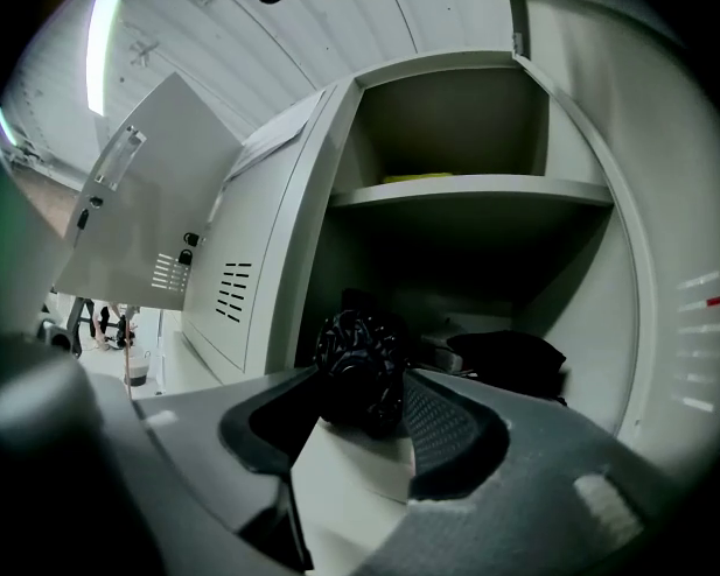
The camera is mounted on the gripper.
Which is closer to where the photo was taken from, the surface at (215,271) or the umbrella @ (361,367)? Answer: The umbrella @ (361,367).
Of the two, the black bag @ (508,358) and the shelf @ (466,191), which is closest to the camera? Answer: The shelf.
Estimate depth: the surface at (404,399). Answer: Approximately 9.9 cm.
The black bag @ (508,358) to the umbrella @ (361,367), how far? Answer: Approximately 18.6 cm.
Is the surface at (336,338) less than 20 cm out from the lens? Answer: Yep.
Does the surface at (437,130) or the surface at (209,324) sit farther from the camera? Answer: The surface at (437,130).
Which sits closer to the camera, the surface at (426,315) or the surface at (218,283), in this frame? Answer: The surface at (218,283).
